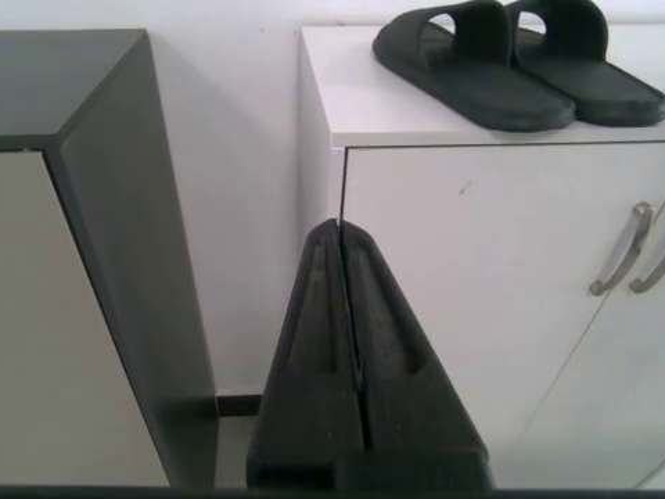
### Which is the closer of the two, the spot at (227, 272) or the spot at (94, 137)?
The spot at (94, 137).

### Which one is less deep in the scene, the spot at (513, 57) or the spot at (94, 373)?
The spot at (513, 57).

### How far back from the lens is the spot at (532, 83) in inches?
Around 11.1 in.

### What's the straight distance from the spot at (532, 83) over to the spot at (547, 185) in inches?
Around 2.5 in.

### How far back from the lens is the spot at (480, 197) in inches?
Around 11.6 in.

